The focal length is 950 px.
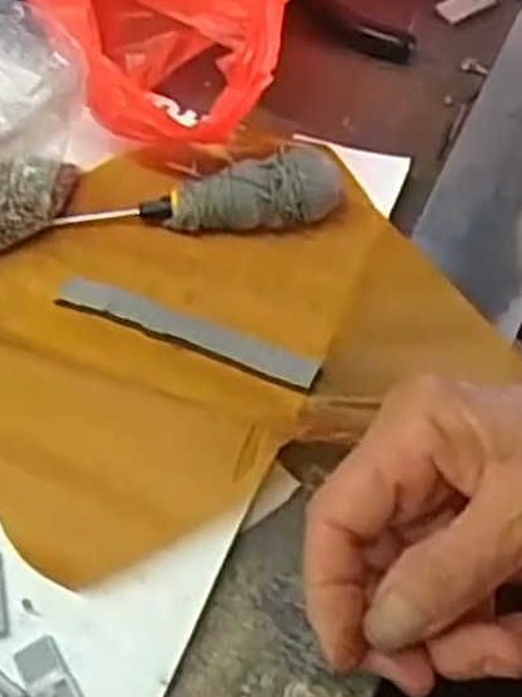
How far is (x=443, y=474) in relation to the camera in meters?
0.265

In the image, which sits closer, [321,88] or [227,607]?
[227,607]

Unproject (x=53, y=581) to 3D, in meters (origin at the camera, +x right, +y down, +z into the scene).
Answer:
(-0.067, 0.075, 0.303)

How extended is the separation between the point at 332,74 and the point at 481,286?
0.143 m

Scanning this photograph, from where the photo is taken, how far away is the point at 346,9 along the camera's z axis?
1.545ft

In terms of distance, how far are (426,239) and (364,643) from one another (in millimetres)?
187

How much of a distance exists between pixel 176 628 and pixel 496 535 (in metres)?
0.108

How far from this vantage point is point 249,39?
0.390m

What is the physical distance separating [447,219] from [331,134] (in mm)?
73

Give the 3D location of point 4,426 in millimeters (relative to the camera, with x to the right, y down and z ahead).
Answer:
(-87, 26, 316)

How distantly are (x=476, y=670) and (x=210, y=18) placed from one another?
281 millimetres

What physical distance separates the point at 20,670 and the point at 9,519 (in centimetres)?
4.7

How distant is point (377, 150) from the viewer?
1.387 ft

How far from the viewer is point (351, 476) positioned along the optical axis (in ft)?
0.879

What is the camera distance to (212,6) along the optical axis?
0.409 meters

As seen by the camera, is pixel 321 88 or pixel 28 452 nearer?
pixel 28 452

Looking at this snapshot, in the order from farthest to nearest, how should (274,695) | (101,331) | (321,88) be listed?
(321,88)
(101,331)
(274,695)

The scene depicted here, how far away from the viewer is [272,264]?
387 mm

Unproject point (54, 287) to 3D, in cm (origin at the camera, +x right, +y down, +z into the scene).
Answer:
(-8.3, -2.4, 37.4)

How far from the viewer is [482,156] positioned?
0.424 m

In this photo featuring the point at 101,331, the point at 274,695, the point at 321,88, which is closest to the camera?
the point at 274,695

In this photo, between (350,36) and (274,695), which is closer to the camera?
(274,695)

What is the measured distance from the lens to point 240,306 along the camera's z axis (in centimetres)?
37.6
